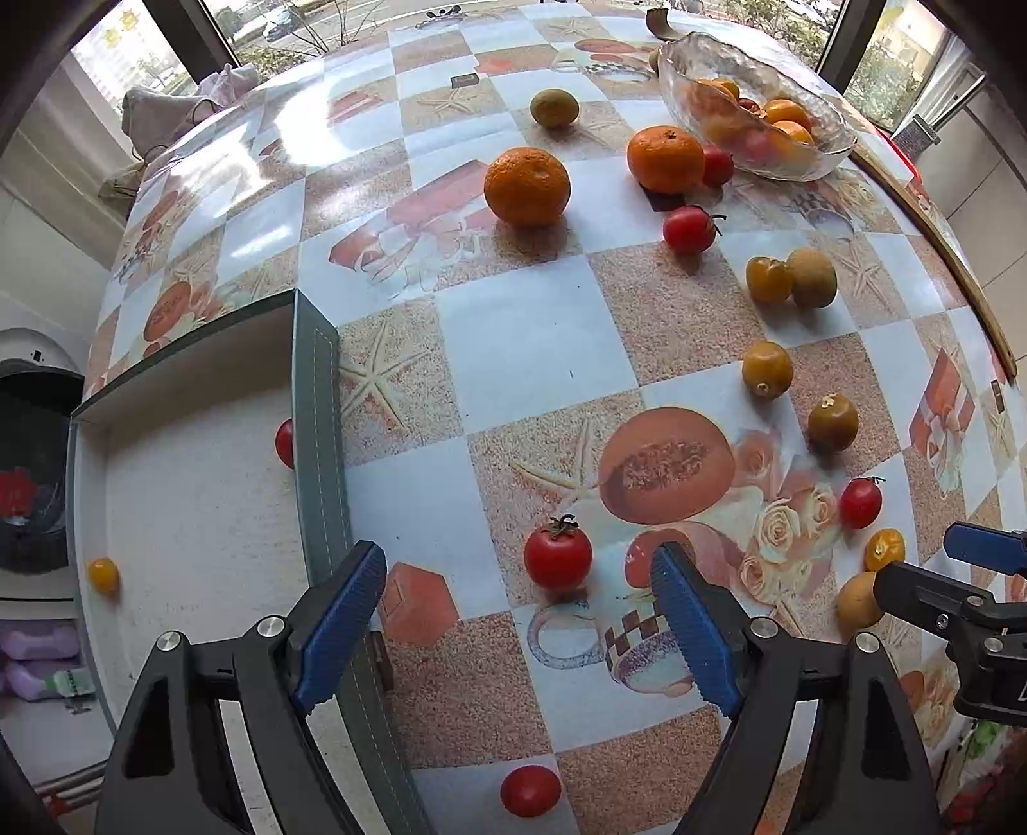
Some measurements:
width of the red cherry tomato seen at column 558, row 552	2.1 cm
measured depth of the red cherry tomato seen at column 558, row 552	11.3 cm
